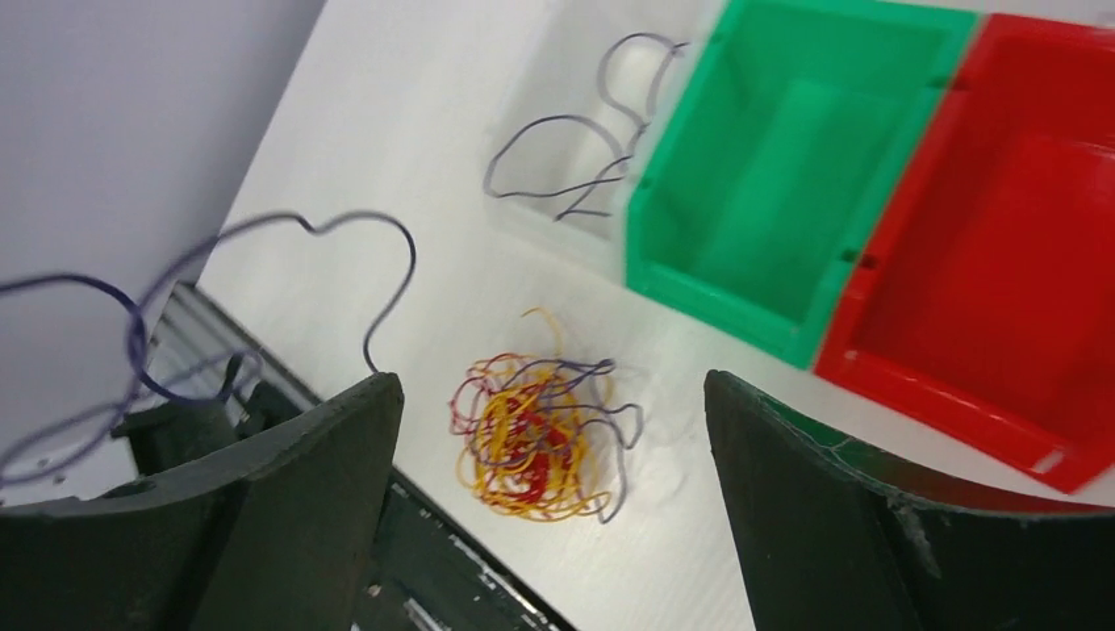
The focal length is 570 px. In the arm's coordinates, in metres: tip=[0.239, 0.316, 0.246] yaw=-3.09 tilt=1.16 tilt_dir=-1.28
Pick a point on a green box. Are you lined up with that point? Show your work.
Green box: at (822, 75)
Going straight down, the gripper lands at: (728, 415)
Offset right in the image: about 0.073 m
Offset up in the image: about 0.204 m
Image right, in the arm's axes = (cos(yaw), sin(yaw)) = (cos(-3.09), sin(-3.09)) = (-0.999, -0.052)
Image up, in the arm's axes = (-sin(yaw), cos(yaw)) = (0.052, -0.999)
Move = offset right * image right + offset up * image up = 0.073 * (-0.999, -0.052) + 0.204 * (0.052, -0.999) = (-0.062, -0.208) m
Goal = tip + move = (0.239, 0.316) + (-0.062, -0.208) = (0.177, 0.108) m
Length of the move = sqrt((-0.062)^2 + (-0.208)^2) = 0.217 m
Lined up (within 0.02 m)? 0.217 >= 0.02, so no
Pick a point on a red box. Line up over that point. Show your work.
Red box: at (969, 341)
Going straight down, the gripper lands at: (728, 415)
Offset right in the image: about 0.129 m
Offset up in the image: about 0.037 m
Image right, in the arm's axes = (cos(yaw), sin(yaw)) = (cos(-3.09), sin(-3.09)) = (-0.999, -0.052)
Image up, in the arm's axes = (-sin(yaw), cos(yaw)) = (0.052, -0.999)
Move = offset right * image right + offset up * image up = 0.129 * (-0.999, -0.052) + 0.037 * (0.052, -0.999) = (-0.127, -0.044) m
Goal = tip + move = (0.239, 0.316) + (-0.127, -0.044) = (0.112, 0.272) m
Length of the move = sqrt((-0.127)^2 + (-0.044)^2) = 0.134 m
Already lined up (within 0.02 m)? 0.134 >= 0.02, so no
